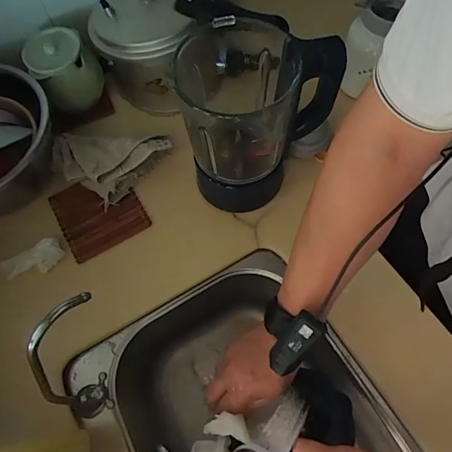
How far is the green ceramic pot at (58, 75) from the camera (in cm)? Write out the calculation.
Edge pixels: (38, 31), (91, 107)
Physical size ≈ 16.4 cm
Apparent size = √((91 - 38)² + (107 - 31)²) = 93 px
Focal length ≈ 360 px
Depth = focal length × physical size / apparent size = 360 × 16.4 / 93 = 63.5 cm
